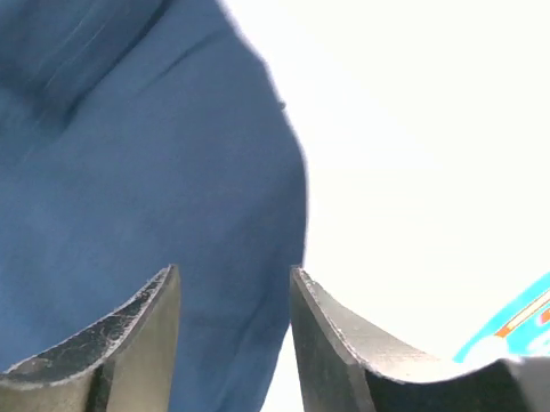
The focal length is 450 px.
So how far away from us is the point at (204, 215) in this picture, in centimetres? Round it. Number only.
20
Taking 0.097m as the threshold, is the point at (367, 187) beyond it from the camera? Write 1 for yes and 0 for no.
1
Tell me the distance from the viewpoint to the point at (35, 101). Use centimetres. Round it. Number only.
17
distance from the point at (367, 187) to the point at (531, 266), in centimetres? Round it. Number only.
9
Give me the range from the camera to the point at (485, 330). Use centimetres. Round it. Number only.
21
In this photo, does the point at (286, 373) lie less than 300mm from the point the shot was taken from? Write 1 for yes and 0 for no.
1
